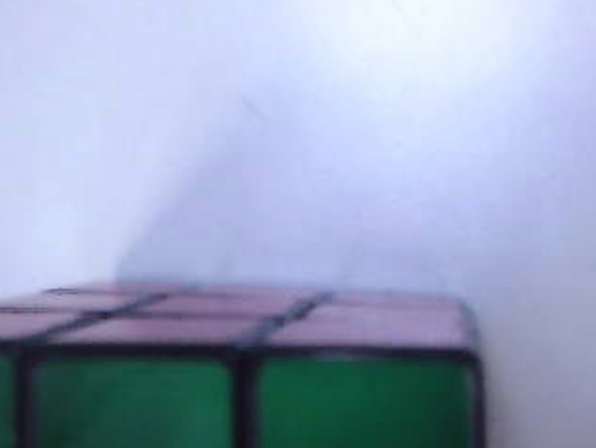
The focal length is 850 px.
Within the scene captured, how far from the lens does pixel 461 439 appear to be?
0.07 meters

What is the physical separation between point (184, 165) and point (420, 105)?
3.8cm

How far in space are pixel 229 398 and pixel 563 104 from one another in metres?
0.07

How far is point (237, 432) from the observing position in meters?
0.07

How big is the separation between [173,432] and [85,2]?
0.09 metres

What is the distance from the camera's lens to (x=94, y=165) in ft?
0.45

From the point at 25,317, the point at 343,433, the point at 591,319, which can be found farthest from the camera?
the point at 591,319

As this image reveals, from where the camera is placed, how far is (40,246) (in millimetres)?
138

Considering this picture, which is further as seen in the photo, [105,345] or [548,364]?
[548,364]

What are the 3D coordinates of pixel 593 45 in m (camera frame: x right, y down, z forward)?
(0.042, -0.025, 0.120)

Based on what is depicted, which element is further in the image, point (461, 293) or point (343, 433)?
point (461, 293)

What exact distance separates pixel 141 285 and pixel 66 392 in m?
0.06

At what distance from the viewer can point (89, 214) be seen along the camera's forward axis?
0.14 m

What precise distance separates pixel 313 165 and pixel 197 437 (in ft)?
0.20

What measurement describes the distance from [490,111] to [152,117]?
5.2 cm

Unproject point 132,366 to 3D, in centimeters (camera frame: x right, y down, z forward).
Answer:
(-1.4, 1.2, 7.4)

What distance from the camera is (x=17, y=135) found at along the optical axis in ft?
0.46

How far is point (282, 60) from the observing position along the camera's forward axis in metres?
0.13

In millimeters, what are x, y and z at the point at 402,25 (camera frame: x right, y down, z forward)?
(16, -30, 126)

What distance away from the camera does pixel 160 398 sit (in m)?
0.07

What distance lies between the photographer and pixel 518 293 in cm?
12.2

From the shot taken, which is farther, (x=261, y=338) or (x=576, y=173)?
(x=576, y=173)

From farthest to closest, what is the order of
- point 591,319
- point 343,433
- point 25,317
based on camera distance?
point 591,319, point 25,317, point 343,433
